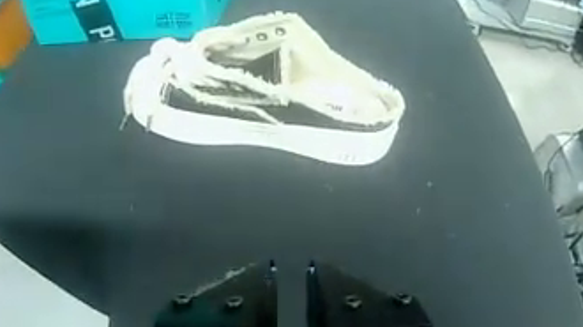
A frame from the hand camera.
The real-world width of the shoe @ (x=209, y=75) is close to 118 mm.
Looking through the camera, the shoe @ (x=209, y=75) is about 295 mm away.
